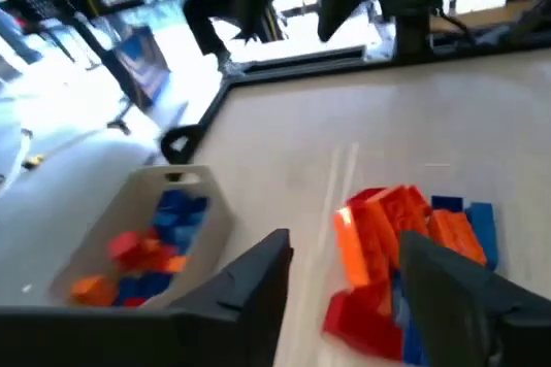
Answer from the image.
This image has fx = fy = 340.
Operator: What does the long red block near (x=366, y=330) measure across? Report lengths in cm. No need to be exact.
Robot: I'd put it at 3 cm.
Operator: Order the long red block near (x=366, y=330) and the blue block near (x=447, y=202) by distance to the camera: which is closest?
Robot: The long red block is closest.
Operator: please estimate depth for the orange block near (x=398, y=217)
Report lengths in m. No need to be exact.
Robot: It's about 0.29 m away.
